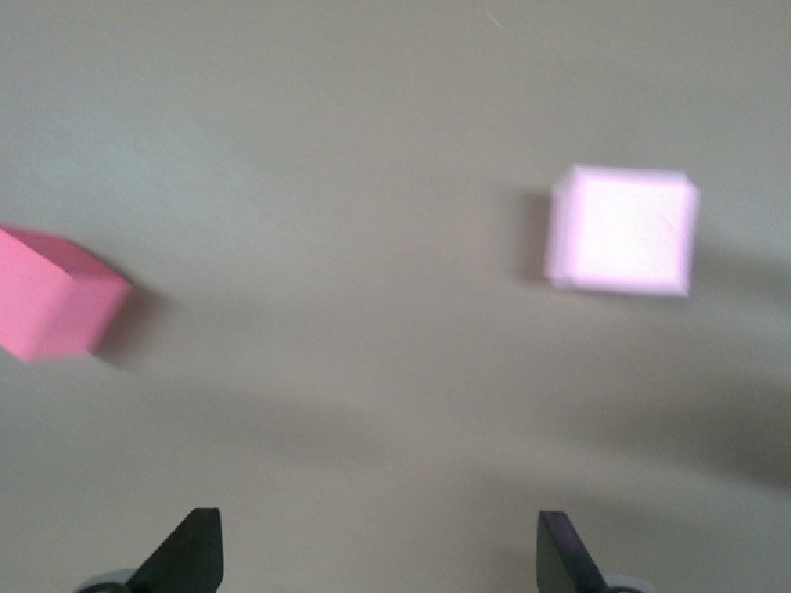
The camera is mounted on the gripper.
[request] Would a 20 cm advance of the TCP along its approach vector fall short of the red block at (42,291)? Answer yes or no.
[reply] No
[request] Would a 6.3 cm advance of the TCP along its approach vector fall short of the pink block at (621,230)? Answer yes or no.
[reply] Yes
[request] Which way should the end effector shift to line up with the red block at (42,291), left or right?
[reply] Left
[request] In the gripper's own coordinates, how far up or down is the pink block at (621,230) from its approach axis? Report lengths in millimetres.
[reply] Up: 110 mm
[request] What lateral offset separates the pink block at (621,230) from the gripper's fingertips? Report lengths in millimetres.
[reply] Right: 125 mm
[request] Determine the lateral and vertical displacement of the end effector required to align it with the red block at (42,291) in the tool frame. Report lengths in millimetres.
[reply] Left: 207 mm, up: 76 mm
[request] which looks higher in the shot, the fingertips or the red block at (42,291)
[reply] The red block at (42,291)
